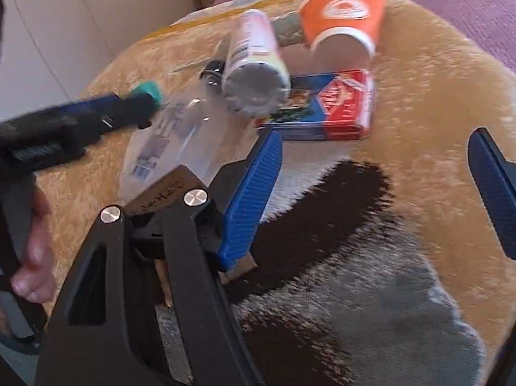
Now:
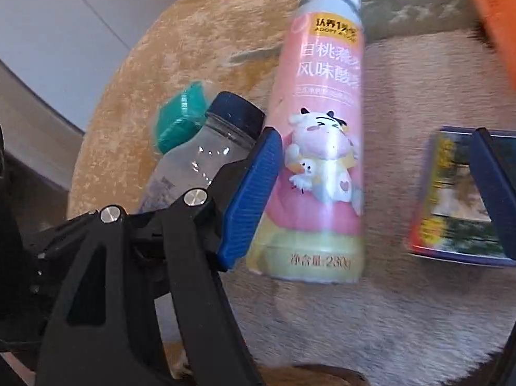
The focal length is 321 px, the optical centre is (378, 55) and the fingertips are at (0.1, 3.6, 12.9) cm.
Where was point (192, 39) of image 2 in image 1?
[147, 62]
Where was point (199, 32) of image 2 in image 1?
[151, 58]
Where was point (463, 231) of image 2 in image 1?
[278, 114]
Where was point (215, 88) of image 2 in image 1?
[162, 84]
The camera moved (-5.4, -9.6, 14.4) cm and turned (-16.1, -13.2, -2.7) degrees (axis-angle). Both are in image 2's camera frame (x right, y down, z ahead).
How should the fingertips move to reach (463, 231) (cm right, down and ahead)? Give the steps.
Match in image 1: (278, 114)
Lens distortion: too large to triangulate
Estimated depth ~ 11.0 cm
Right of the camera ~ 3.4 cm
Down from the camera ~ 7.0 cm
Offset = (right, down, depth) - fingertips = (3.4, 7.0, 11.0) - (0.1, 3.6, 12.9) = (3.3, 3.4, -1.9) cm
Between the fingers? no
